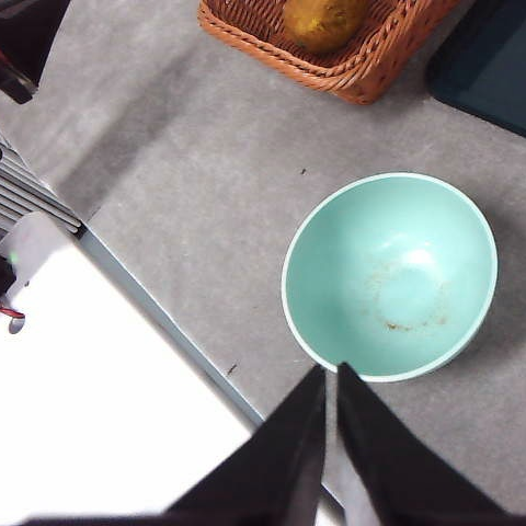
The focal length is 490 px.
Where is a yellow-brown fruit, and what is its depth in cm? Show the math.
Position in the image: (322, 22)
Edge pixels: (284, 26), (359, 26)
Size in the image = 359 − 284 = 75 px
True size ≈ 5.9 cm
Depth = focal length × true size ÷ size in the image = 490 × 5.9 ÷ 75 = 38.5 cm
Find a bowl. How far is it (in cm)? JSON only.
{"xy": [389, 273], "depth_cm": 32.5}
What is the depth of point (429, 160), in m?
0.346
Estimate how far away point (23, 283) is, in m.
0.453
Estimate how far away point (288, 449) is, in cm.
8.2
